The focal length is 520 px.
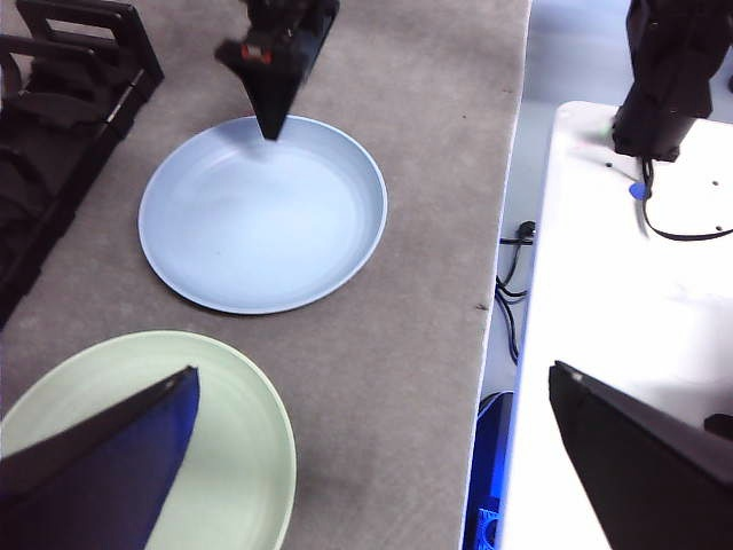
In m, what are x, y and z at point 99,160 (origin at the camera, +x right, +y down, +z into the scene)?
(-0.247, -0.103, 0.468)

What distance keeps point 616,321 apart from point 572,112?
21.9 cm

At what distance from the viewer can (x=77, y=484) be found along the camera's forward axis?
0.279 ft

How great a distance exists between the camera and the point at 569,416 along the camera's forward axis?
120mm

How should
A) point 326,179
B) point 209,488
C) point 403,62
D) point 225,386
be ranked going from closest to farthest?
1. point 209,488
2. point 225,386
3. point 326,179
4. point 403,62

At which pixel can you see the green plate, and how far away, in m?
(230, 435), 0.350 m

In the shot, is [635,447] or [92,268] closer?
[635,447]

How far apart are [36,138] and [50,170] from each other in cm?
5.8

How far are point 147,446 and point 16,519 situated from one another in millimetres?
33

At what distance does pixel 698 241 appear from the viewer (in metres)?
0.432

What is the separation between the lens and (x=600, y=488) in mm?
109

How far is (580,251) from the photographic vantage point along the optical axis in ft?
1.408

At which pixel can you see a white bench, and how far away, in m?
[619,287], 0.413 m

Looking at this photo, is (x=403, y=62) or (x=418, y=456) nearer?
(x=418, y=456)

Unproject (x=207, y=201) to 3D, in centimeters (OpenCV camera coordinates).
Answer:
(-14.6, -6.5, 45.4)

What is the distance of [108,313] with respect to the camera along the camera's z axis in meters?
0.405

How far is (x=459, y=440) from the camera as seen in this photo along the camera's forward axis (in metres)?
0.354

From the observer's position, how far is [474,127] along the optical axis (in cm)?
49.5

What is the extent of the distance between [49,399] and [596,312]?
39.7 centimetres
